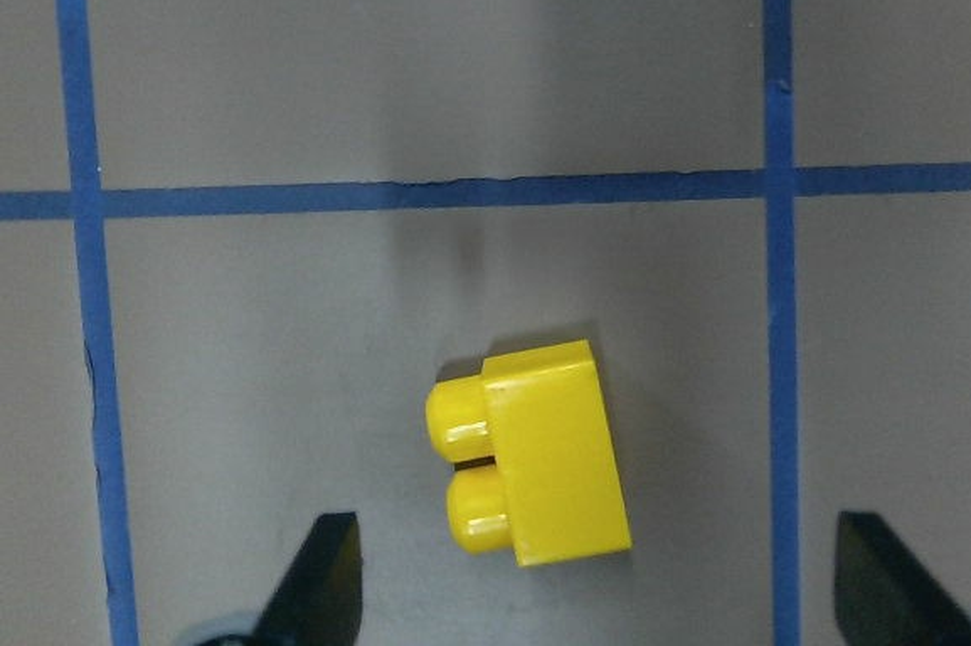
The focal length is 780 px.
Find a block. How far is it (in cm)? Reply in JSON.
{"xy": [535, 453], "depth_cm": 24.5}
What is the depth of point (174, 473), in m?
0.28
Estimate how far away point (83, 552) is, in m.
0.28
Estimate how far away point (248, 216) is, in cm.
26.8
